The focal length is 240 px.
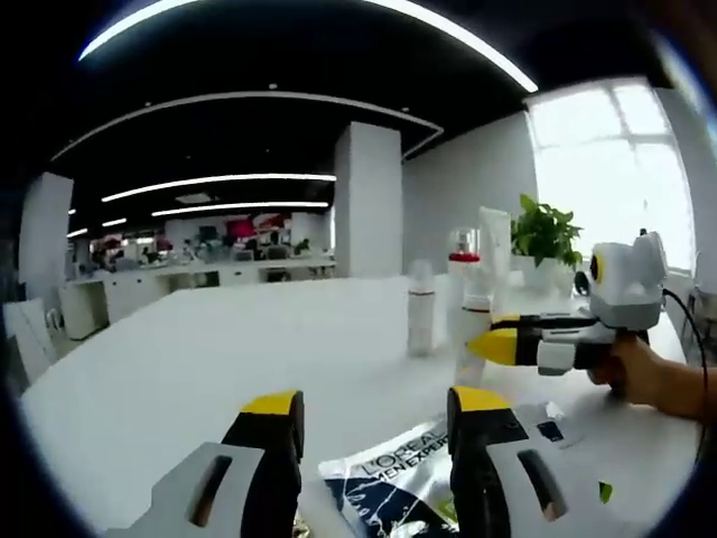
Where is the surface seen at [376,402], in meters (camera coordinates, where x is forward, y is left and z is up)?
(0.197, -0.006, -0.109)

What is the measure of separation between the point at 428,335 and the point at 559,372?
0.559ft

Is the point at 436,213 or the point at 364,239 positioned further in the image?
the point at 436,213

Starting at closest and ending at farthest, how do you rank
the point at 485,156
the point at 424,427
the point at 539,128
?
the point at 424,427 → the point at 539,128 → the point at 485,156

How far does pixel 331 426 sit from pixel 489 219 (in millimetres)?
273

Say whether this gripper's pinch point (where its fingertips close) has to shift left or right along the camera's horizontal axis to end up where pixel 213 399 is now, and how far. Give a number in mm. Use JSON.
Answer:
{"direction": "left", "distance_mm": 148}

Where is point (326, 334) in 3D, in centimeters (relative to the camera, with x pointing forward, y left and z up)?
(37.2, 7.0, -8.3)

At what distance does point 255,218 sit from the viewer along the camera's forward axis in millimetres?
4436

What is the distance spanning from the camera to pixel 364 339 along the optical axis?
35.5cm

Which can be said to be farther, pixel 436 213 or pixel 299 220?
pixel 299 220

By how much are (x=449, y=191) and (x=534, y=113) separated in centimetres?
157.9

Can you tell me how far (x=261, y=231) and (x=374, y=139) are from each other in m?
3.076

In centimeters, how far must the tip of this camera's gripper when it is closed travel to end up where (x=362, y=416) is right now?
8.0

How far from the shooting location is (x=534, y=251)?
0.699 meters

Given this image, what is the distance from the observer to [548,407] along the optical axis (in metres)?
0.149

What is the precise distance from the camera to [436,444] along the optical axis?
0.135m

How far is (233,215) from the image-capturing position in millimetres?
4221

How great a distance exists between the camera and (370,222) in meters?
2.704

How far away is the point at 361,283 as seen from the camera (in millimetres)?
932

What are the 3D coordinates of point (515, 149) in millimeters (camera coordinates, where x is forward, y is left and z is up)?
(1877, -1547, 1414)

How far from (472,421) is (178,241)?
17.860 feet

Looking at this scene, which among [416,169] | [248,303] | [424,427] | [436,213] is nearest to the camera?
[424,427]

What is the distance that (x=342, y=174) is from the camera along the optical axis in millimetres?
2783

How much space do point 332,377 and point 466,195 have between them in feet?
9.563

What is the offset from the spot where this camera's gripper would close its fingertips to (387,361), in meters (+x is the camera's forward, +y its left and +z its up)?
(0.157, -0.024, -0.046)

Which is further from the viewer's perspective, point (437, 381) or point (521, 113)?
point (521, 113)

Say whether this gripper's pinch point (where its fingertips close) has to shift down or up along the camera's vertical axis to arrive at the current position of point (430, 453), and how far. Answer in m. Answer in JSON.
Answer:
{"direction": "down", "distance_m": 0.064}
